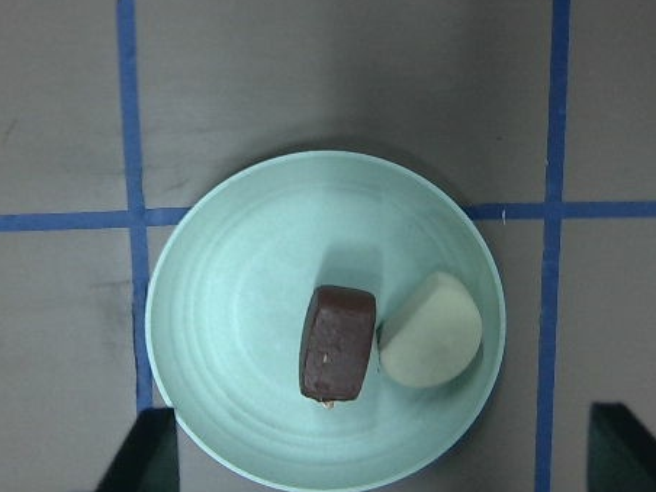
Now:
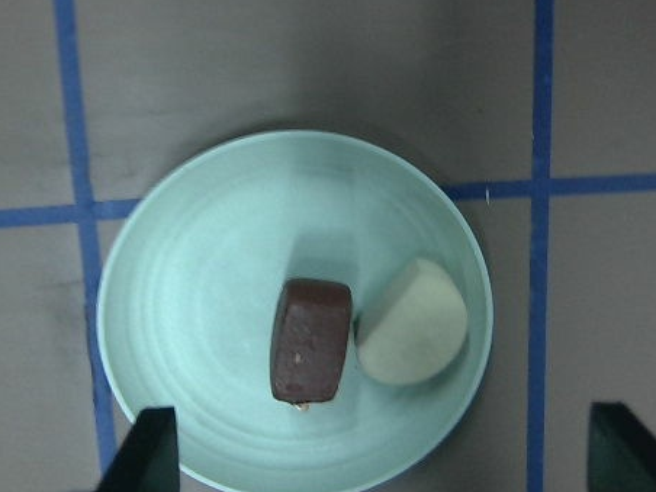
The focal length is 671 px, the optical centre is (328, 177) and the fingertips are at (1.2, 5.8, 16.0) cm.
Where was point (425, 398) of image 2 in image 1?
[442, 402]
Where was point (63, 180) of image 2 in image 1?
[118, 188]
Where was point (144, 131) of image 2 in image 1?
[192, 146]
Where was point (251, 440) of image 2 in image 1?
[279, 435]
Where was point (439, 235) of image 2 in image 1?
[457, 251]
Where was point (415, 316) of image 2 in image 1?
[434, 325]
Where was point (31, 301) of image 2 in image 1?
[84, 298]
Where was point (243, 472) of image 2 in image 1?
[270, 464]
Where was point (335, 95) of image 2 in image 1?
[367, 119]
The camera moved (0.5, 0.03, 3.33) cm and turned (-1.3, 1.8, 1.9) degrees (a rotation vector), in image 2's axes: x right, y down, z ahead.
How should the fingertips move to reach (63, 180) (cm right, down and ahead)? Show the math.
Same point in image 1: (118, 188)
Lens distortion: small
Corrected for the turn = (118, 188) rotated by (1.3, -1.8, -1.9) degrees = (95, 180)
Shift in x = 95 − 63 = 32 px
Pixels from centre = 95 − 328 = -233 px
Depth = (focal length × move right − pixels from centre × move ahead) / shift = (671 × 0.5 − (-233) × 3.33) / 32 = (335.5 − (-775.89)) / 32 = 1111.39 / 32 = 34.7 cm
Right of the camera = (x − centre x) × depth / focal length = (63 − 328) × 34.7 / 671 = -13.7 cm
Down from the camera = (y − centre y) × depth / focal length = (180 − 177) × 34.7 / 671 = 0.2 cm
From the fingertips = (right, down, depth) − fingertips = (-13.7, 0.2, 34.7) − (1.2, 5.8, 16.0) = (-14.9, -5.6, 18.7) cm
Would closing now pinch that exact spot? no
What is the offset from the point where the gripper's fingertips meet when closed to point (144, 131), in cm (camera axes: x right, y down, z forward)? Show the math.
Same point in image 1: (192, 146)
Lens distortion: small
Corrected for the turn = (192, 146) rotated by (1.3, -1.8, -1.9) degrees = (169, 135)
Shift in x = 169 − 144 = 25 px
Pixels from centre = 169 − 328 = -159 px
Depth = (focal length × move right − pixels from centre × move ahead) / shift = (671 × 0.5 − (-159) × 3.33) / 25 = (335.5 − (-529.47)) / 25 = 864.97 / 25 = 34.6 cm
Right of the camera = (x − centre x) × depth / focal length = (144 − 328) × 34.6 / 671 = -9.5 cm
Down from the camera = (y − centre y) × depth / focal length = (131 − 177) × 34.6 / 671 = -2.4 cm
From the fingertips = (right, down, depth) − fingertips = (-9.5, -2.4, 34.6) − (1.2, 5.8, 16.0) = (-10.7, -8.2, 18.6) cm
Would closing now pinch that exact spot? no
